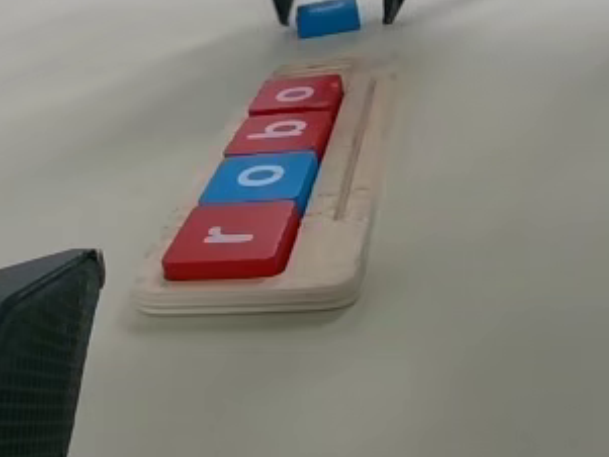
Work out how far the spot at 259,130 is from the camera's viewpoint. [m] 0.260 meters
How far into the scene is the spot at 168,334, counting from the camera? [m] 0.188 meters
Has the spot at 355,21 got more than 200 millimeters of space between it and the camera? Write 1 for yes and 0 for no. 1
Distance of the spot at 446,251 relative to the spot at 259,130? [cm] 8.9 centimeters
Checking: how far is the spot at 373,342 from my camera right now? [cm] 17.1 centimeters
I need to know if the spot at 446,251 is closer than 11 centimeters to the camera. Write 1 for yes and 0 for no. 0
